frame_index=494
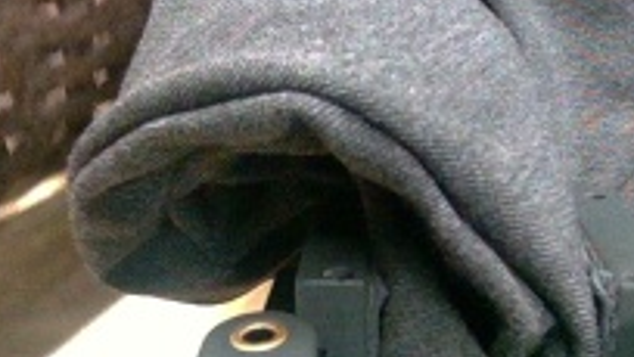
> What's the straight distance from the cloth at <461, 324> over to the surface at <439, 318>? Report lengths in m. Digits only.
0.003
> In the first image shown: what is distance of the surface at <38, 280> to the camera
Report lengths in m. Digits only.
0.180
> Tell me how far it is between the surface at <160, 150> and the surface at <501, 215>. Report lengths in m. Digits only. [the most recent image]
0.040
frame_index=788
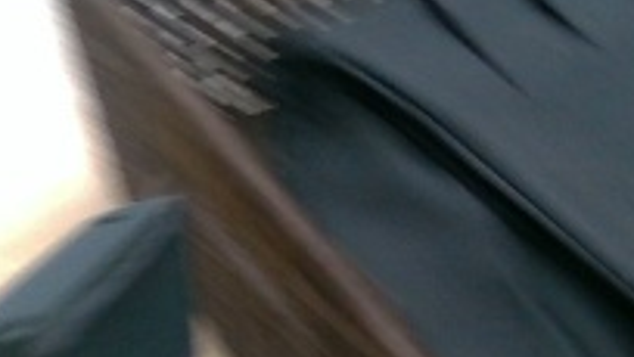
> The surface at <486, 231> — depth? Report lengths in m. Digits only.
0.231
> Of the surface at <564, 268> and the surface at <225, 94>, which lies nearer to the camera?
surface at <564, 268>
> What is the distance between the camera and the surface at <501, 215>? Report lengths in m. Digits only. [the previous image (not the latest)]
0.073
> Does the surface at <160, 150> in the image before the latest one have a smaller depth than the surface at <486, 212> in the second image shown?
yes
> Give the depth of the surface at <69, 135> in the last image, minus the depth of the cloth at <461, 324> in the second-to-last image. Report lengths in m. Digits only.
0.256
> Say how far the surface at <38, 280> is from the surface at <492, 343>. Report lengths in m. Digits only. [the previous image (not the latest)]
0.137
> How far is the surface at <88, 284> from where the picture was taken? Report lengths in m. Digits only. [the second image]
0.078
